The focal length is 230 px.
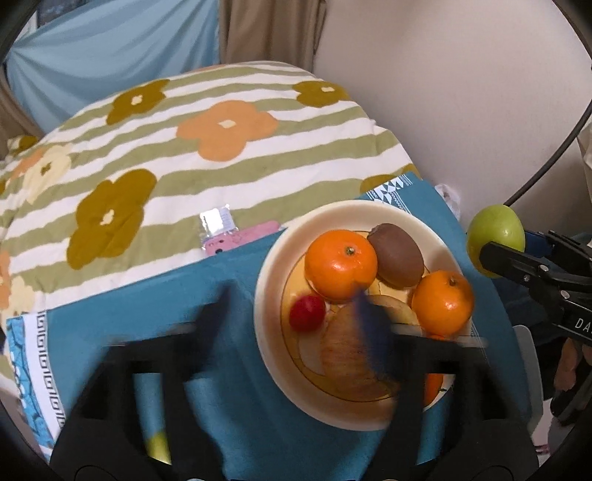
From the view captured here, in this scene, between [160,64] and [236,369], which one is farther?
[160,64]

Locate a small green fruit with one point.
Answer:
(159, 444)

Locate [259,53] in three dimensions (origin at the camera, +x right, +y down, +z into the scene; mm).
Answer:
(-189, -937, 961)

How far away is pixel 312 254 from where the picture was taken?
169 mm

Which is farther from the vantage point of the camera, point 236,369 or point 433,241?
point 433,241

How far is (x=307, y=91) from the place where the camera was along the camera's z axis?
29.36 inches

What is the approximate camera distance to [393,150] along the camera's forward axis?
1.902ft

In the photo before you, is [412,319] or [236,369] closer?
[412,319]

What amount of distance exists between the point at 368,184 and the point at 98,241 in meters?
0.644

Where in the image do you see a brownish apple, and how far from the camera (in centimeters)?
(347, 355), 11.0 centimeters

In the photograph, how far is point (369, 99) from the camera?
0.857 meters

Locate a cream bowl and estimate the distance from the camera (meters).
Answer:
[333,218], 0.204 meters

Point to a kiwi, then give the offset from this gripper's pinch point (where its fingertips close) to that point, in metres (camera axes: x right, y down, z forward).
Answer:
(396,259), offset (0.086, -0.008, 0.046)

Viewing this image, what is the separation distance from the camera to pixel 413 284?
0.176 m

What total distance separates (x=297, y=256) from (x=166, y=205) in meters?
0.365

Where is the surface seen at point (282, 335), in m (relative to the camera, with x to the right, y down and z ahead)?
(-0.009, 0.082, 0.161)

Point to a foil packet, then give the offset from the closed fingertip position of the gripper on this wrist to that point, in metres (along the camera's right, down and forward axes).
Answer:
(217, 221), offset (-0.151, -0.045, 0.300)

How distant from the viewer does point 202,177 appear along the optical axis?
0.488 m

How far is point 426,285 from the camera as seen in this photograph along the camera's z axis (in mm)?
164

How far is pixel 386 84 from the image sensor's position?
0.741 meters

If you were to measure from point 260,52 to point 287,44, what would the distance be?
174 millimetres

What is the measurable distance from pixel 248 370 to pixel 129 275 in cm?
32.5

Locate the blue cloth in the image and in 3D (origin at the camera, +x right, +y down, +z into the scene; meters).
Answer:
(147,315), at (-0.130, 0.078, 0.161)
